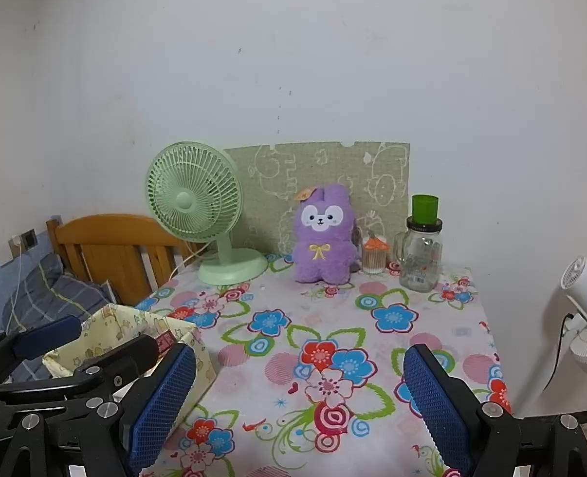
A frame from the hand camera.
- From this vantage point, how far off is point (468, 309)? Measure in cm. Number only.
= 48.1
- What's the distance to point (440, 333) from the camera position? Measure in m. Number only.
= 0.430
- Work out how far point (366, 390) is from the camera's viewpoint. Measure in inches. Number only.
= 13.6
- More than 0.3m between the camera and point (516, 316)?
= yes
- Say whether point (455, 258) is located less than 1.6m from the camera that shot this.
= yes
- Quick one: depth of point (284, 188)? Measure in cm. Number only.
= 73.2
